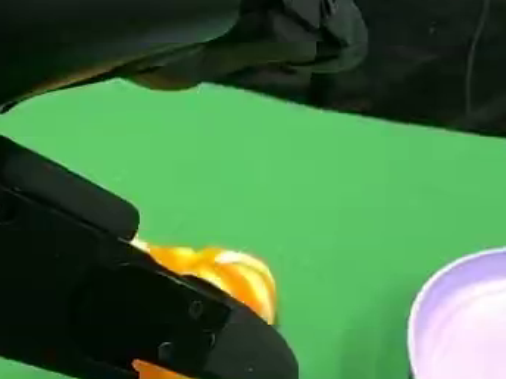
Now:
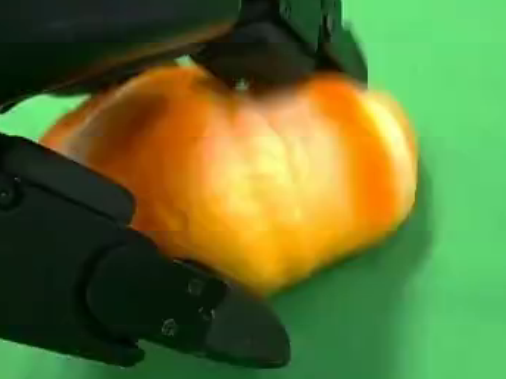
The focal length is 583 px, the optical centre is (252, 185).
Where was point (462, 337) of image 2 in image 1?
out of view
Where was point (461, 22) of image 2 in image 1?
[301, 225]
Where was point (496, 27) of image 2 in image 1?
[320, 233]
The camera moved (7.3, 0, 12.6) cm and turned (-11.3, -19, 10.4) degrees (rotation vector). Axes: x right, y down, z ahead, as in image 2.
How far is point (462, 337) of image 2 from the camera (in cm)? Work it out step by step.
Match in image 1: out of view, so can't triangulate
Depth by eye ≈ 12.7 cm
